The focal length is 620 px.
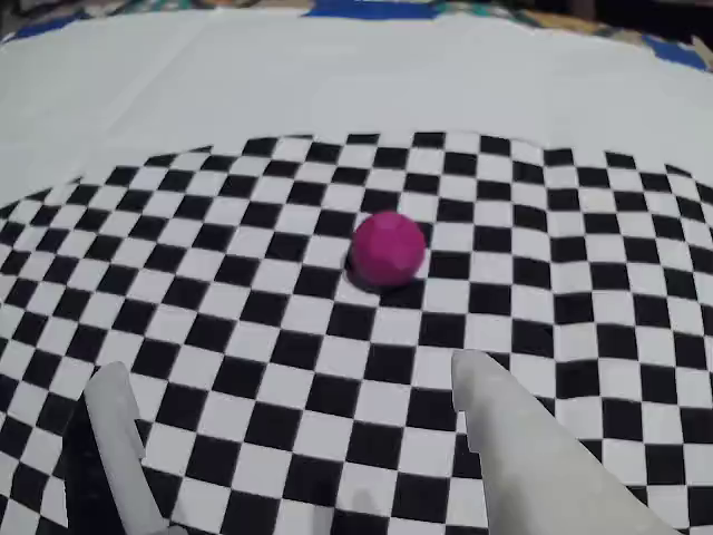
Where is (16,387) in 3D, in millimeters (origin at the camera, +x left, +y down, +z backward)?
(184, 60, -230)

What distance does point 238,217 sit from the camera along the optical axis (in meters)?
0.315

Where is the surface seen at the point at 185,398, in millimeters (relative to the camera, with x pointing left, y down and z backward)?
(89, 56, -235)

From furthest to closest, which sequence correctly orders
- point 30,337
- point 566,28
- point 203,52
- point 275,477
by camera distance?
point 566,28 → point 203,52 → point 30,337 → point 275,477

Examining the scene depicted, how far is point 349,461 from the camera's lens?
0.721 ft

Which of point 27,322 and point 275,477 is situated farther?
point 27,322

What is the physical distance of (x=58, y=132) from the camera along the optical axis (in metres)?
0.379

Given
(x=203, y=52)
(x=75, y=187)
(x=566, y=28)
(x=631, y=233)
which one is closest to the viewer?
(x=631, y=233)

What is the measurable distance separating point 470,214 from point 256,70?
216 millimetres

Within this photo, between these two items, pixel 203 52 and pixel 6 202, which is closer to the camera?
pixel 6 202

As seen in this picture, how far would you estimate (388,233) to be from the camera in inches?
10.46

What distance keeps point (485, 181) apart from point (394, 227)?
95mm

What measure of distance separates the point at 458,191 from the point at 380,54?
0.170m

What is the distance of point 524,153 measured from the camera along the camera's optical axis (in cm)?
36.0

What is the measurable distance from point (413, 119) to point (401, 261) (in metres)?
0.148

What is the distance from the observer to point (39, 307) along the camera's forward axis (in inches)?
10.41

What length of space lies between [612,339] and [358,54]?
0.298 metres

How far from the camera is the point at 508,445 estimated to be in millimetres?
87

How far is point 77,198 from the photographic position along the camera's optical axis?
0.324m

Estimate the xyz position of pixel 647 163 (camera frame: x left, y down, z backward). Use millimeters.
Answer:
(-156, -63, -353)

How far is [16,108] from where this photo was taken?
41.0 centimetres

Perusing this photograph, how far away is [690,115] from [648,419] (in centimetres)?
27.7

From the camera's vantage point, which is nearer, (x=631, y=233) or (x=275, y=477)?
(x=275, y=477)
